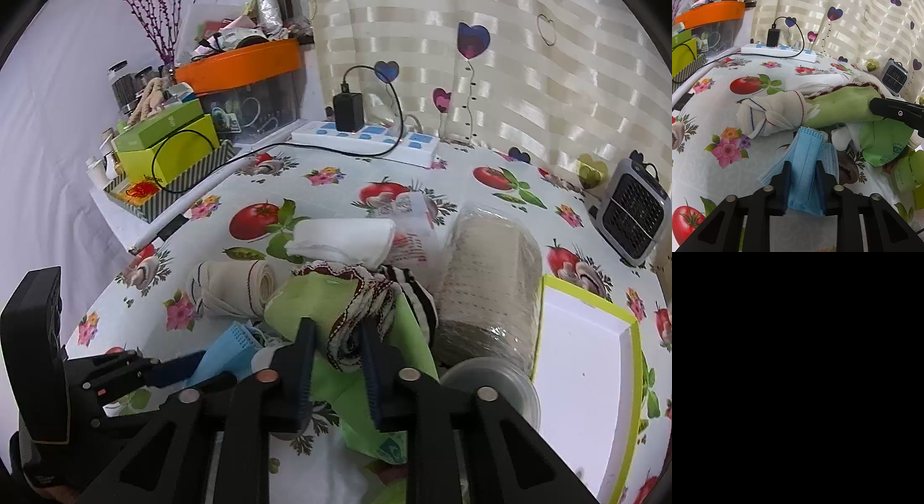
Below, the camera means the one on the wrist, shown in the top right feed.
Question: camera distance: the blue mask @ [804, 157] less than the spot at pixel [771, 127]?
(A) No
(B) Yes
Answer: B

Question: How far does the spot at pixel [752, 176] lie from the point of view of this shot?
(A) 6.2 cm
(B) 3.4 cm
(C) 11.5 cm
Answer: C

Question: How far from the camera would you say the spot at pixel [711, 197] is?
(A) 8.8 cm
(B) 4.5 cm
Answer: A

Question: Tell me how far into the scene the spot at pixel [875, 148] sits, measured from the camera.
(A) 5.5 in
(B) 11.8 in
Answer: A

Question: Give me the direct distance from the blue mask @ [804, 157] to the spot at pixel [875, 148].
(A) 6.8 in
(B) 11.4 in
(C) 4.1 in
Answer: C

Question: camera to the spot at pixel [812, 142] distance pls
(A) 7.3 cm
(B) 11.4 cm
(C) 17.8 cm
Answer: B

